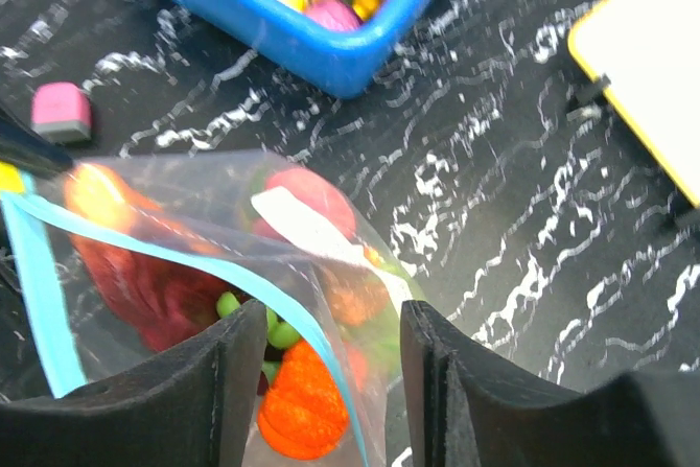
**Question:** Tell me the sideways distance I'd have to cover to line up with the bag near (176, 235).
**Answer:** left: 0.066m

**Question:** By how much should the gripper move forward to bring its tips level with the bag near (176, 235)?
**Answer:** 0.045m

